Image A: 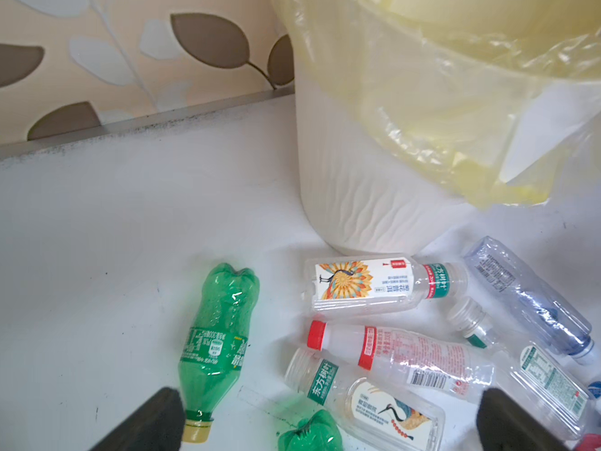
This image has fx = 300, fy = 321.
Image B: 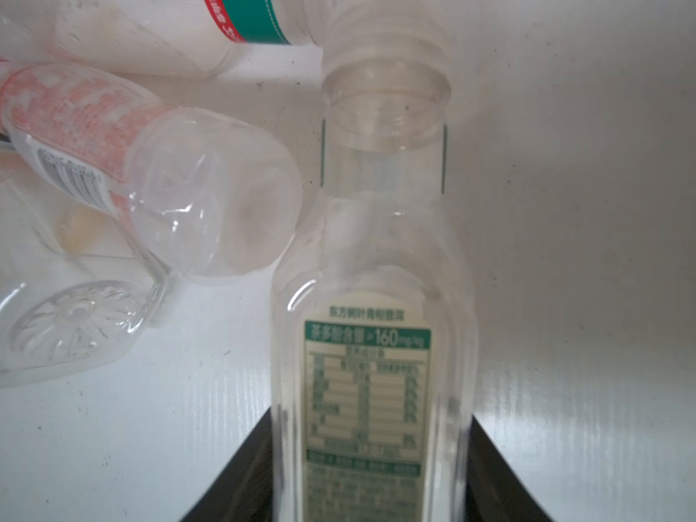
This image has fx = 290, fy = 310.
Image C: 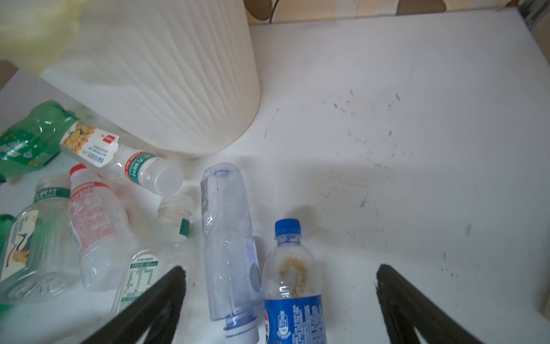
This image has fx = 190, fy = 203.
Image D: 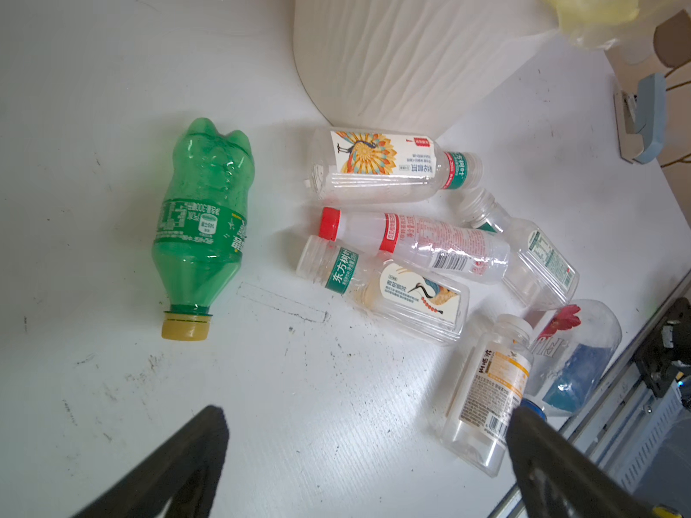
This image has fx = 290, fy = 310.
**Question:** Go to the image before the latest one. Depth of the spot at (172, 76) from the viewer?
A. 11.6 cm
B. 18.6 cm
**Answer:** B

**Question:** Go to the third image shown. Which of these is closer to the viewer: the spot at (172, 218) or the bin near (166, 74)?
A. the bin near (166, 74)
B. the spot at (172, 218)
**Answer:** A

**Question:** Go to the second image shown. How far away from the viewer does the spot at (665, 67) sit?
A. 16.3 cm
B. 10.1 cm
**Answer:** B

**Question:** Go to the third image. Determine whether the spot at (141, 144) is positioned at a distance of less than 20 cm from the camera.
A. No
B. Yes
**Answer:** A

